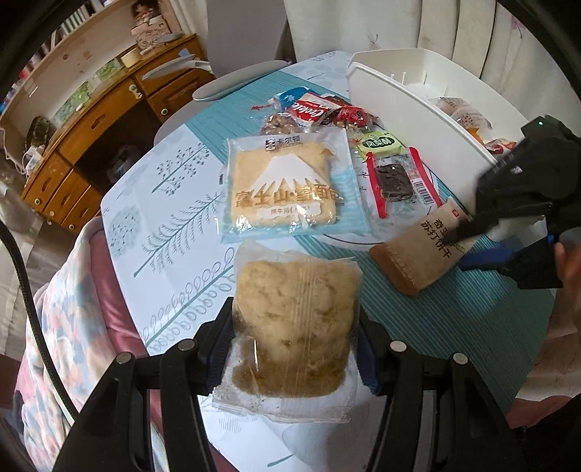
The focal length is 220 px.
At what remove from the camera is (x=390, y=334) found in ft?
0.579

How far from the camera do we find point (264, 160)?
22.4 centimetres

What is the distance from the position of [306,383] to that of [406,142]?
0.949 ft

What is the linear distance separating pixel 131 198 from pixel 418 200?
1.313ft

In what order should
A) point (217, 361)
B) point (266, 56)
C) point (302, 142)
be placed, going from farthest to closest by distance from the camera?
1. point (266, 56)
2. point (302, 142)
3. point (217, 361)

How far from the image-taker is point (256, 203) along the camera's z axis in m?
0.218

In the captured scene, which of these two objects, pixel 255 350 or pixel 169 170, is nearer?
pixel 255 350

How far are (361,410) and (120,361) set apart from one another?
0.190m

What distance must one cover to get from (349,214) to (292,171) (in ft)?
0.240

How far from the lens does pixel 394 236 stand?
0.687 feet

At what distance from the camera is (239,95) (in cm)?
34.6

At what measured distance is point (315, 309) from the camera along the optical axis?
9.2 centimetres

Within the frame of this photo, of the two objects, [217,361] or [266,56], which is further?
[266,56]

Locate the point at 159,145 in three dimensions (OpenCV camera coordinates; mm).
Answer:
(-233, -180, 324)

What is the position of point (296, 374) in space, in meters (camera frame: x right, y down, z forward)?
(0.003, 0.055, 0.085)

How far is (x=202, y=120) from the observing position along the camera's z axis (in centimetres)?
33.0

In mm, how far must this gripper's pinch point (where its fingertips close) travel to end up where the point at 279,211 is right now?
107

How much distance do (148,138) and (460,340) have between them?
1.677 m

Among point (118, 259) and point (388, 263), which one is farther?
point (118, 259)

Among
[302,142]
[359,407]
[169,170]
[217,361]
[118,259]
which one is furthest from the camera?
[169,170]

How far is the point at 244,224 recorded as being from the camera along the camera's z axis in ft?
0.730

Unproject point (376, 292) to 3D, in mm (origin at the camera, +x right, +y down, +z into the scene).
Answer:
(79, 43, 192)

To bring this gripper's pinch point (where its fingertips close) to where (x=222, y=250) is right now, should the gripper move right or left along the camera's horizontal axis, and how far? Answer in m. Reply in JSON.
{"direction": "left", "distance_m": 0.070}

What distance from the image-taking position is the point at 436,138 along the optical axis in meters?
0.190

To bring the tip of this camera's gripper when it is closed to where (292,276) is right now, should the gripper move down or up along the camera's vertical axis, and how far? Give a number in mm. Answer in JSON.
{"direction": "up", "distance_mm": 22}

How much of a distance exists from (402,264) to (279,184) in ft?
0.458

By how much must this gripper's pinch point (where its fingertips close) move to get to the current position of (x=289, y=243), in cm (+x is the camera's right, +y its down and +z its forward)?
(0.0, -3.7, 9.1)
